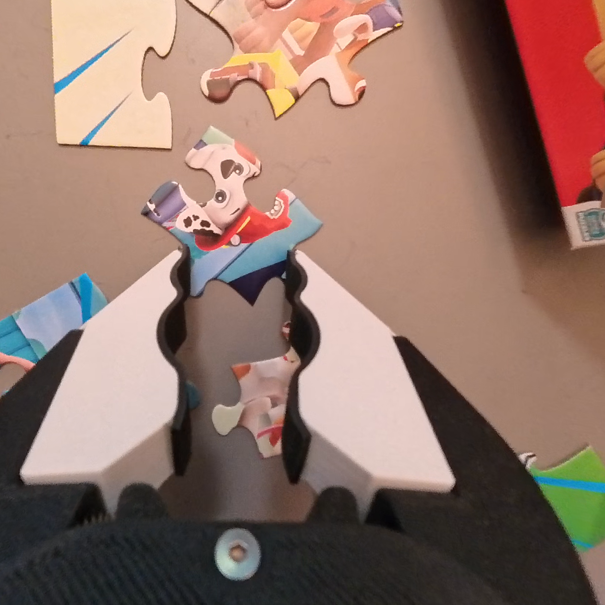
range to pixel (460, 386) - 17.9 centimeters
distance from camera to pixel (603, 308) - 18.3 centimeters
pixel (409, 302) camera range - 16.9 centimeters
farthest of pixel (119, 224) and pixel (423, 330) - pixel (423, 330)
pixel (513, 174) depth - 16.6 centimeters
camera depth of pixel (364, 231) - 16.0 centimeters
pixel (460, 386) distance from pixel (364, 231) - 7.9 centimeters
